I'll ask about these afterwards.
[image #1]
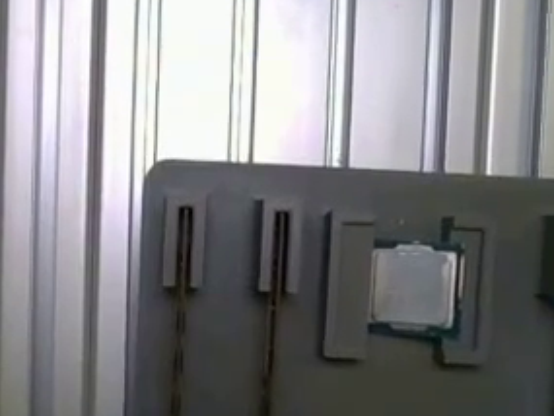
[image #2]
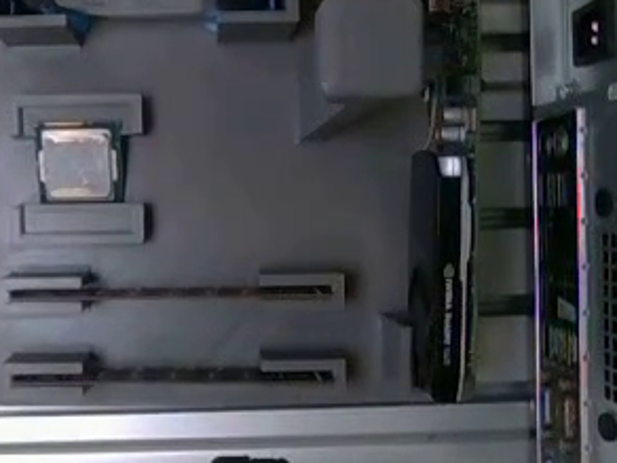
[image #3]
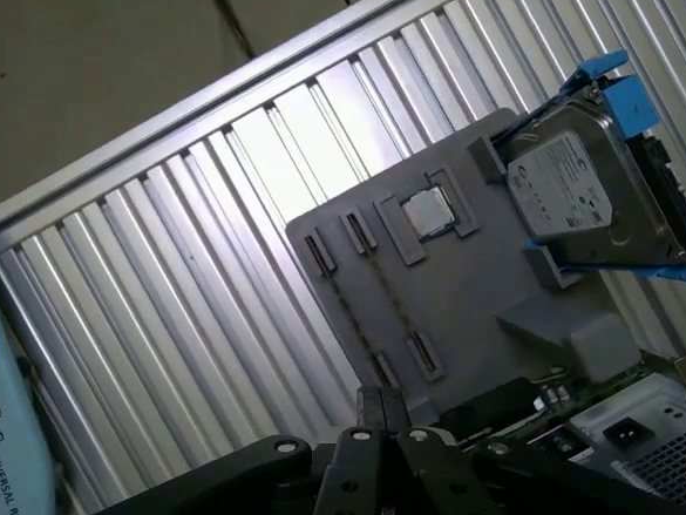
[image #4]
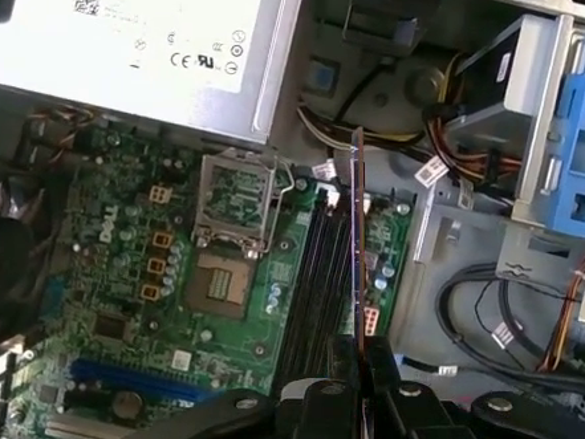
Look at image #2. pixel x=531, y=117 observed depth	15.4 inches
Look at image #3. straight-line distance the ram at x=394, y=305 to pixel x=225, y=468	11.0 inches
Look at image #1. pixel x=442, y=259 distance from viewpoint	12.0 inches
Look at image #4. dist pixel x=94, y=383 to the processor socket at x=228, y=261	5.0 inches
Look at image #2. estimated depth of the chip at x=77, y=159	13.8 inches
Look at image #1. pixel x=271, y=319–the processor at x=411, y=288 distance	2.2 inches
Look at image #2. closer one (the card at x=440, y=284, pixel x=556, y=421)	The card at x=440, y=284
